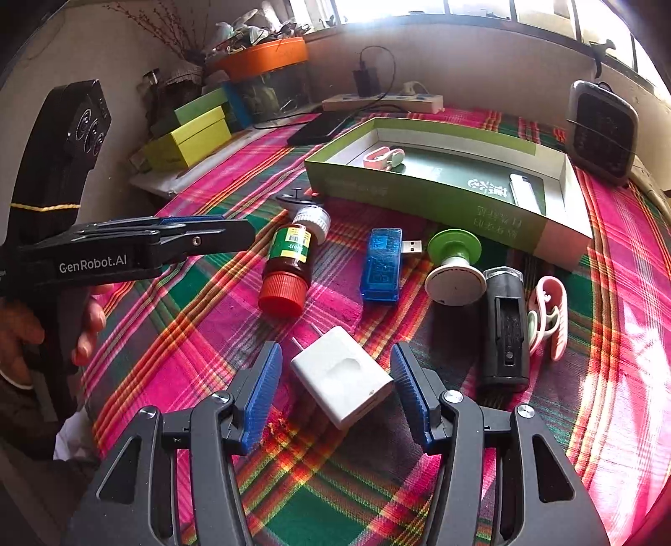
Between the pink clip near (549, 315) and the white plug-in charger near (341, 376), how far is it?
[A] 0.044 m
[B] 0.121 m
[C] 0.073 m
Answer: [B]
Depth to the pink clip near (549, 315), please.
[A] 0.876 m
[B] 0.216 m
[C] 0.435 m
[D] 0.107 m
Answer: [D]
The green-and-white spool near (454, 269) is how far from the camera?
[A] 0.118 m
[B] 0.063 m
Answer: [A]
Depth of the black block near (505, 331) from the viewer?
[A] 0.064 m
[B] 0.102 m
Answer: [B]
